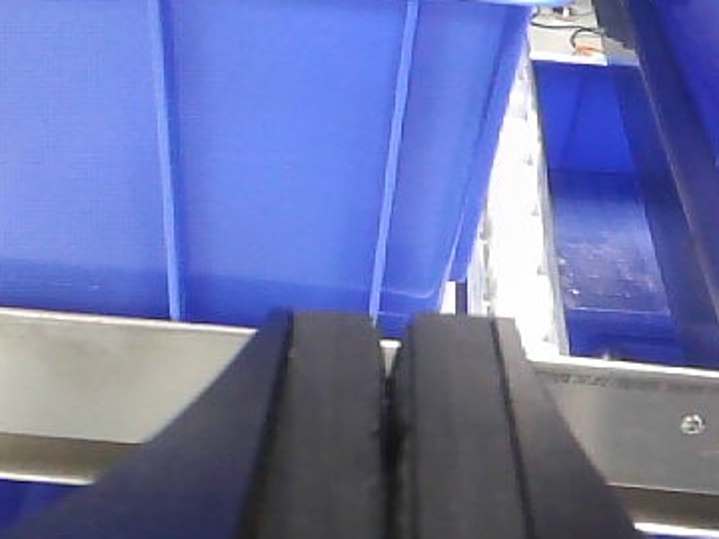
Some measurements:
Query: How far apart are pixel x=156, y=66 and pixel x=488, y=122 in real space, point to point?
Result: ~9.7 cm
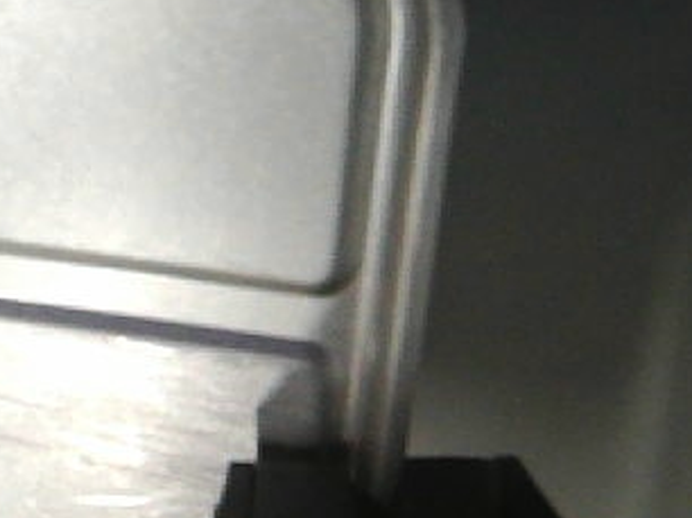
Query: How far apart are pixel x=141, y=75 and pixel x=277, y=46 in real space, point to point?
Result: ~1.5 cm
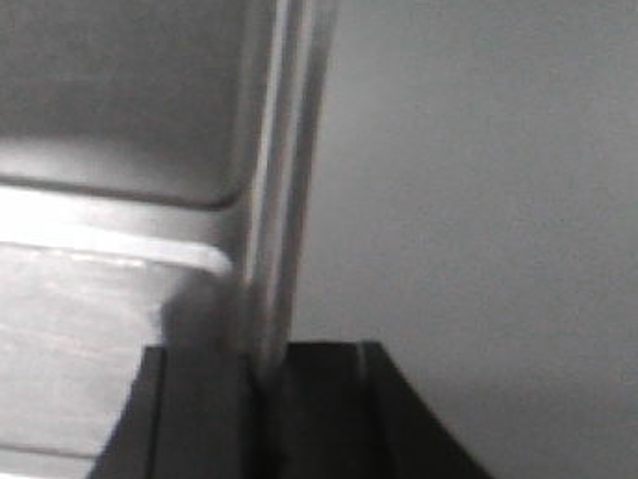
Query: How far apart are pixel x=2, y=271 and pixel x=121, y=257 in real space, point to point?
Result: ~1.8 cm
